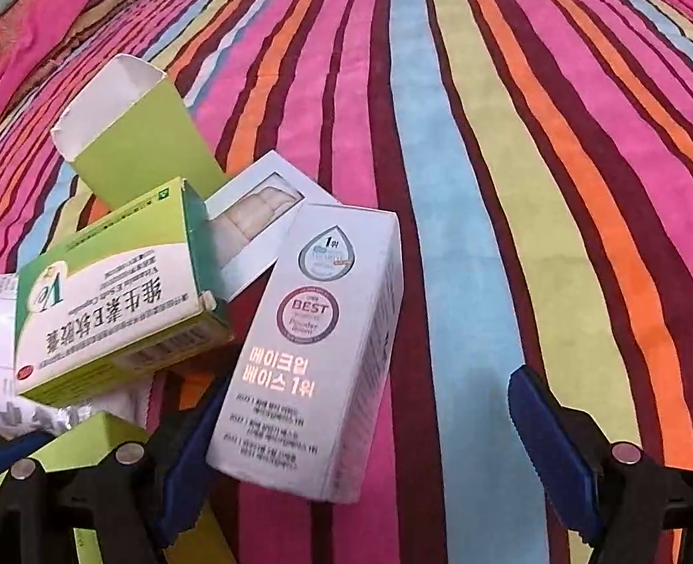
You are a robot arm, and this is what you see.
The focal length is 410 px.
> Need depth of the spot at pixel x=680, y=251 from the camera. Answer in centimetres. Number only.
13.4
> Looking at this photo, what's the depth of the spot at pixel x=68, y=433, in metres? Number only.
0.097
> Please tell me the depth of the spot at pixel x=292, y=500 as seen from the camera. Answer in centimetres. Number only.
12.1
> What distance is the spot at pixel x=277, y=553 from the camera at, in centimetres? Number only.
11.2
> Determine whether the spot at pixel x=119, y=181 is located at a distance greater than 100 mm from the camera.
Yes.
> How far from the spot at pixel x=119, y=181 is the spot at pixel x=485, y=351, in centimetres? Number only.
14.7
